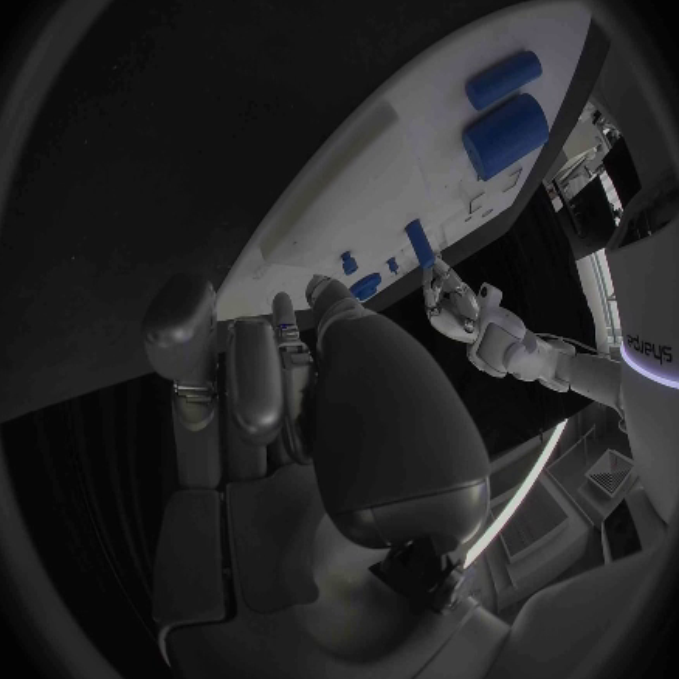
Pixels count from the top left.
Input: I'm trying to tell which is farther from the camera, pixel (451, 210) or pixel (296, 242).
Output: Of the pair pixel (451, 210) and pixel (296, 242), the one farther out is pixel (451, 210).
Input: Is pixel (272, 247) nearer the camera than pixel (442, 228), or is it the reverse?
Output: In the comparison between pixel (272, 247) and pixel (442, 228), the closer to the camera is pixel (272, 247).
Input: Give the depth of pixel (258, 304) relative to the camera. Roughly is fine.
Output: The range from the camera to pixel (258, 304) is 226 mm.
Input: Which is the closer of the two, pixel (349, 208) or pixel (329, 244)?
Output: Measured from the camera, the closer of pixel (349, 208) and pixel (329, 244) is pixel (349, 208).
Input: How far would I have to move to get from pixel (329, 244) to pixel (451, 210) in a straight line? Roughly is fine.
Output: Measured in 3D, the distance from pixel (329, 244) to pixel (451, 210) is 187 mm.
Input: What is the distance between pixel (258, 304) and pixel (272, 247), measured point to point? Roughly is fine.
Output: Taking depth into account, pixel (258, 304) and pixel (272, 247) are 112 mm apart.
